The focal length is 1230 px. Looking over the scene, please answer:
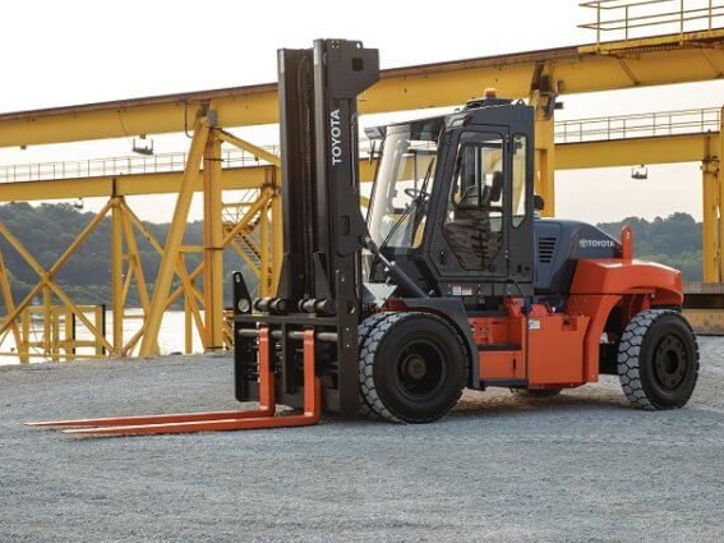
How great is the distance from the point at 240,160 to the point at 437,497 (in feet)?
80.6

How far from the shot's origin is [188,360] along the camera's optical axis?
1744 cm

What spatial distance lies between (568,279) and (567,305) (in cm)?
25

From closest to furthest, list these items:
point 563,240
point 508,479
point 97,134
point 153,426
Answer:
point 508,479, point 153,426, point 563,240, point 97,134

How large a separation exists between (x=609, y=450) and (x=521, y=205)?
279 cm

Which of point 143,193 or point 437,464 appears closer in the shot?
point 437,464

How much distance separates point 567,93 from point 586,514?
1392 cm

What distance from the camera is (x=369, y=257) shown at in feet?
34.9

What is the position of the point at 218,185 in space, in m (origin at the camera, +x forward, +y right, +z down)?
(21.60, -2.50, -1.50)

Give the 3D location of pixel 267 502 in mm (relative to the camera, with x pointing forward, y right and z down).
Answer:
(6708, -513, 1255)

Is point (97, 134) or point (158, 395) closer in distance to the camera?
point (158, 395)

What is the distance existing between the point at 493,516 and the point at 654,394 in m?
5.31

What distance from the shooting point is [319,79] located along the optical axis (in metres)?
9.93

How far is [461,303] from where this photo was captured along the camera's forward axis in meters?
10.3

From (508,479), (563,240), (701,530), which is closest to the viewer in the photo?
(701,530)

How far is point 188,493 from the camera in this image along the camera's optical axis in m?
6.96

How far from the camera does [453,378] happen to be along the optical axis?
10.1 metres

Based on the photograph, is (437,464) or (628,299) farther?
(628,299)

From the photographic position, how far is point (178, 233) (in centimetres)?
2103

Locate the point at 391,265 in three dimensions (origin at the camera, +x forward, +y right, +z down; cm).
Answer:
(1023, 24, -5)

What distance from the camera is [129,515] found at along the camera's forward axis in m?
6.34

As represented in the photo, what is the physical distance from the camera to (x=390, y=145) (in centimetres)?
1076

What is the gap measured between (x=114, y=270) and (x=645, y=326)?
739 inches
